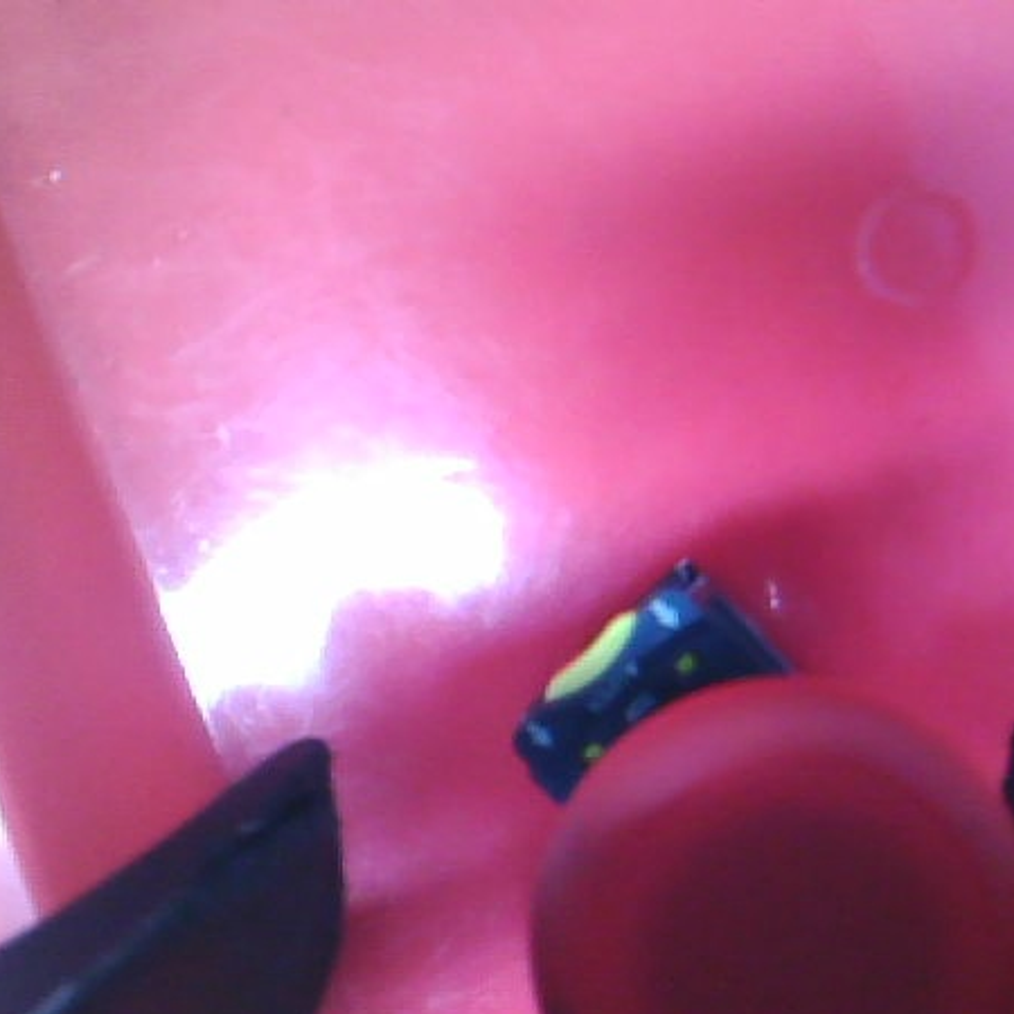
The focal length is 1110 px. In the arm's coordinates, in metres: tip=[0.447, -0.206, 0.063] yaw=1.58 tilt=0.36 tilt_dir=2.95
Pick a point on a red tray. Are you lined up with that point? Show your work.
Red tray: pixel (629, 294)
Going straight down, the gripper lands at: (694, 819)
Gap right in the image: about -0.004 m
Gap up in the image: about 0.063 m
Image right, in the arm's axes = (cos(yaw), sin(yaw)) = (cos(1.58), sin(1.58)) = (-0.009, 1.000)
Image up, in the arm's axes = (-sin(yaw), cos(yaw)) = (-1.000, -0.009)
Move = gap right * image right + gap up * image up = -0.004 * (-0.009, 1.000) + 0.063 * (-1.000, -0.009) = (-0.063, -0.005) m
Target = tip + move = (0.447, -0.206) + (-0.063, -0.005) = (0.384, -0.211) m
Length of the move = sqrt((-0.063)^2 + (-0.005)^2) = 0.063 m
Lined up (within 0.02 m)? 0.063 >= 0.02, so no
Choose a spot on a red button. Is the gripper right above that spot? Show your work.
Red button: pixel (774, 891)
Going straight down, the gripper lands at: (694, 819)
Gap right in the image: about 0.003 m
Gap up in the image: about 0.005 m, after correcting for the viewing angle (in raw pixels, the point is below the landing spot)
Image right, in the arm's axes = (cos(yaw), sin(yaw)) = (cos(1.58), sin(1.58)) = (-0.009, 1.000)
Image up, in the arm's axes = (-sin(yaw), cos(yaw)) = (-1.000, -0.009)
Move = gap right * image right + gap up * image up = 0.003 * (-0.009, 1.000) + 0.005 * (-1.000, -0.009) = (-0.005, 0.003) m
Target = tip + move = (0.447, -0.206) + (-0.005, 0.003) = (0.442, -0.203) m
Length of the move = sqrt((-0.005)^2 + 0.003^2) = 0.006 m
Lined up (within 0.02 m)? 0.006 < 0.02, so yes
